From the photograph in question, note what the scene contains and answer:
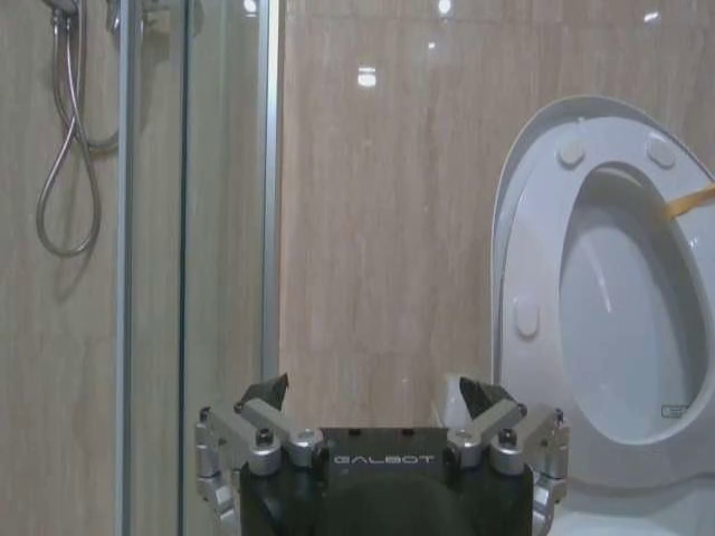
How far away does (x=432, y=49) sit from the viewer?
0.787m

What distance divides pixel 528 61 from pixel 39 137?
1105 mm

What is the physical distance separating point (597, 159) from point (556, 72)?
33.8cm

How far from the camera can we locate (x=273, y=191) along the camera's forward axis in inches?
29.50

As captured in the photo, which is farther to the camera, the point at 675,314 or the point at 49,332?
the point at 49,332

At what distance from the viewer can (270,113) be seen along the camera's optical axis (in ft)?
2.473

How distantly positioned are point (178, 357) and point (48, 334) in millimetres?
593

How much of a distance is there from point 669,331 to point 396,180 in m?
0.507

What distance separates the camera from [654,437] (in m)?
0.457

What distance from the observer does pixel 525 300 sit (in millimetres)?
472

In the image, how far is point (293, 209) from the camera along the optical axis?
77.6cm

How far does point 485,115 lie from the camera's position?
775 mm

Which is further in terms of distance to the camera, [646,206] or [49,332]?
[49,332]

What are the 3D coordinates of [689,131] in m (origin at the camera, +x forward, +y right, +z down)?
(0.747, 0.706, -0.235)

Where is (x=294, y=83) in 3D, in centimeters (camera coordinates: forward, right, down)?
(78.9, -14.2, -32.2)

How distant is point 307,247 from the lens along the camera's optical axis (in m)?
0.771

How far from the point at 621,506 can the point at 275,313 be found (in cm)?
63.0

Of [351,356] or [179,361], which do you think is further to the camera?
[351,356]

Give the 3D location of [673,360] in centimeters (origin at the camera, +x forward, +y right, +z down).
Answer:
(51.7, 46.3, 9.0)

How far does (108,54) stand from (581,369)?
1.052 m

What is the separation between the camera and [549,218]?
505mm
